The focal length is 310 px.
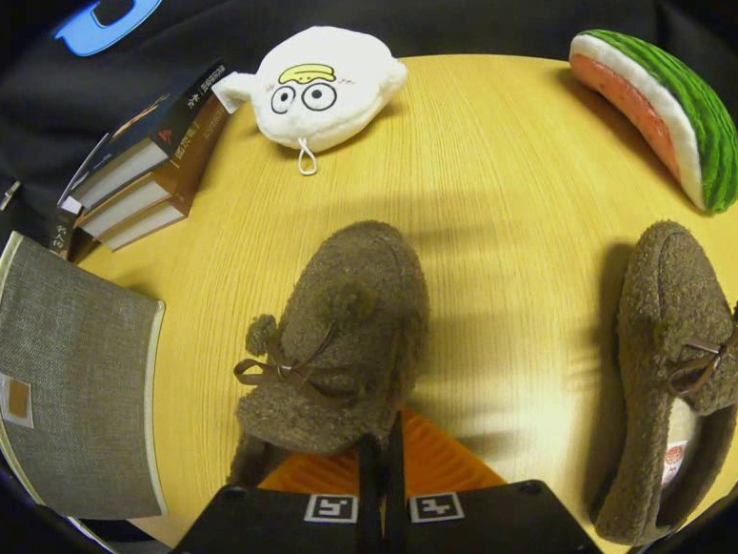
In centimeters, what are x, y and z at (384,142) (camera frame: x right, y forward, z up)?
(1.4, 29.2, 15.7)

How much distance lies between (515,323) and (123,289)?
31.2cm

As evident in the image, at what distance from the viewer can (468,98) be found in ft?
1.002

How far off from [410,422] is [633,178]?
0.971ft

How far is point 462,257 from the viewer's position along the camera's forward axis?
208mm

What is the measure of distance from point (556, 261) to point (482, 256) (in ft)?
0.175

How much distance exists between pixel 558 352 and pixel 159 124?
39.1 cm

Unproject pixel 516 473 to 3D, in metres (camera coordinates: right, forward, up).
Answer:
(0.083, 0.129, -0.128)

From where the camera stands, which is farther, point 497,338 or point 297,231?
point 297,231

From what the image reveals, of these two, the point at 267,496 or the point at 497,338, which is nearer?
the point at 267,496

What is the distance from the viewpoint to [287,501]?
0.062 m

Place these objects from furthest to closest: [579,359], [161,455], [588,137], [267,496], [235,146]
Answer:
[235,146] > [588,137] > [161,455] > [579,359] > [267,496]

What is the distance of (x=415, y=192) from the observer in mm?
249

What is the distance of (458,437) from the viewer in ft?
0.500

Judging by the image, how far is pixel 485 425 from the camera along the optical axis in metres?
0.151

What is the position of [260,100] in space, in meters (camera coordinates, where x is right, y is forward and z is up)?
(-0.108, 0.247, 0.198)

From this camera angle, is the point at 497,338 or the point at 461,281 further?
the point at 461,281

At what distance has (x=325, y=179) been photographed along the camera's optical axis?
0.285m

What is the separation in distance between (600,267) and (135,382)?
1.283ft

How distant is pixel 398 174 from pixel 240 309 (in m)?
0.190

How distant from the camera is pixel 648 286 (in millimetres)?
120

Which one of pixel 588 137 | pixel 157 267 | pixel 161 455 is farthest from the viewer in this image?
pixel 157 267

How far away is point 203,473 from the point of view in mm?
180
